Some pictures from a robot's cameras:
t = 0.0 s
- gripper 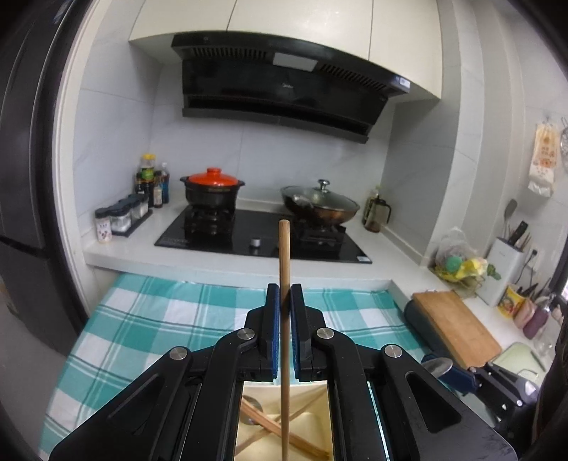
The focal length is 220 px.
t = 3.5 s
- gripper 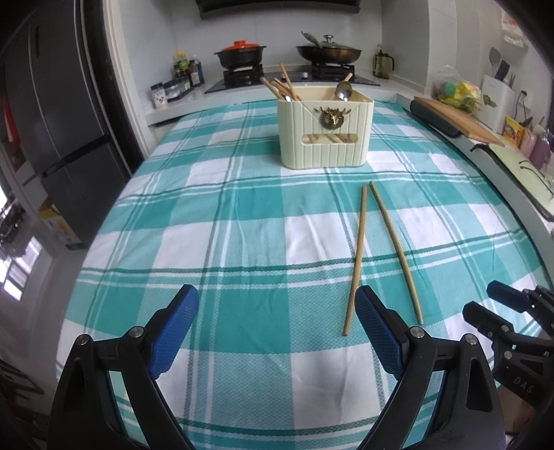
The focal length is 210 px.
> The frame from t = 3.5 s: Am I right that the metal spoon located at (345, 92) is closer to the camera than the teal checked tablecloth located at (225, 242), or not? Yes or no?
No
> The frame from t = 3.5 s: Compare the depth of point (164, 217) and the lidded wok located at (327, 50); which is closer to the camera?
point (164, 217)
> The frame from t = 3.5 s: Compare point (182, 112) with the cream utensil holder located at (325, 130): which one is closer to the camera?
cream utensil holder located at (325, 130)
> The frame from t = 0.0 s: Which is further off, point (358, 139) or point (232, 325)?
point (358, 139)
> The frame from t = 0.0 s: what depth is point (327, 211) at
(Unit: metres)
0.735
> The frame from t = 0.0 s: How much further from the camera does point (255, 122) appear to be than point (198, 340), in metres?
0.531
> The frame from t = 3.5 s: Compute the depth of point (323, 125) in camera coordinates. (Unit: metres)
0.299
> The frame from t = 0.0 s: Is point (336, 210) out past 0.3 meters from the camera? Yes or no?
Yes
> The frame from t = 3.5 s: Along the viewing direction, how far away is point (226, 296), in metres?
0.216
